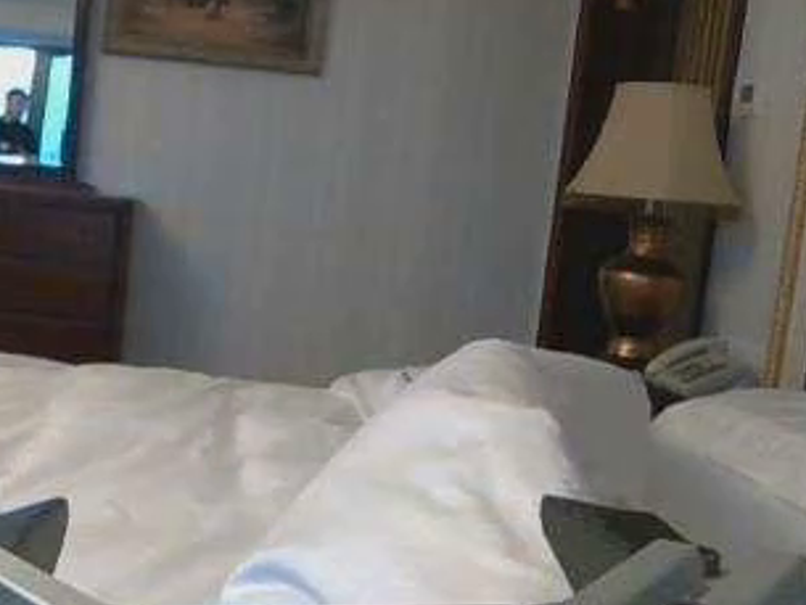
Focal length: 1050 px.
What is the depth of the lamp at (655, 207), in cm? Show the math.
True size ≈ 54.8 cm
Edge pixels: (624, 83), (679, 301)
Size in pixels = √((679 − 624)² + (301 − 83)²) = 225 px
Depth = focal length × true size / size in pixels = 1050 × 54.8 / 225 = 255.7 cm
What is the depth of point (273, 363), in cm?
379.3
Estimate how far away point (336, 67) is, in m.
3.707
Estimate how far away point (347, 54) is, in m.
3.706
